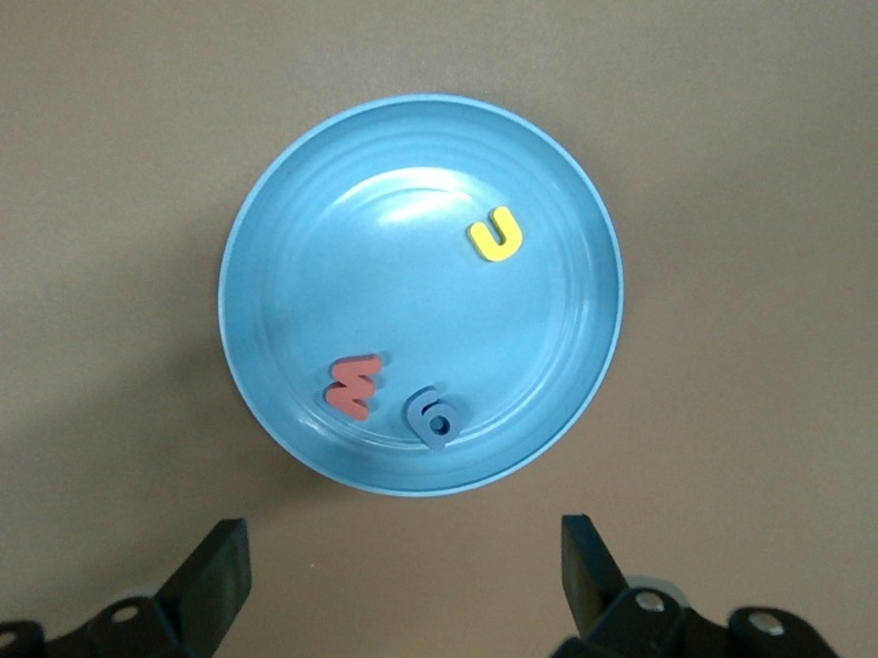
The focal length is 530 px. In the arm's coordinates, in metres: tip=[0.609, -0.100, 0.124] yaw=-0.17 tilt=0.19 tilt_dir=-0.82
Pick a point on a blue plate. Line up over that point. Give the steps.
Blue plate: pixel (351, 259)
Spot straight below the gripper: (383, 391)
Error right in the image ≈ -0.014 m
Error up in the image ≈ 0.070 m
Image right, in the arm's axes = (cos(yaw), sin(yaw)) = (cos(-0.17), sin(-0.17)) = (0.986, -0.169)
Image up, in the arm's axes = (-sin(yaw), cos(yaw)) = (0.169, 0.986)
Move = error right × image right + error up × image up = -0.014 × (0.986, -0.169) + 0.070 × (0.169, 0.986) = (-0.002, 0.071) m
New position = tip + move = (0.609, -0.100) + (-0.002, 0.071) = (0.607, -0.029) m
Distance to move = √((-0.002)² + 0.071²) = 0.071 m
Lined up before the move (within 0.02 m)? 0.071 ≥ 0.02, so no
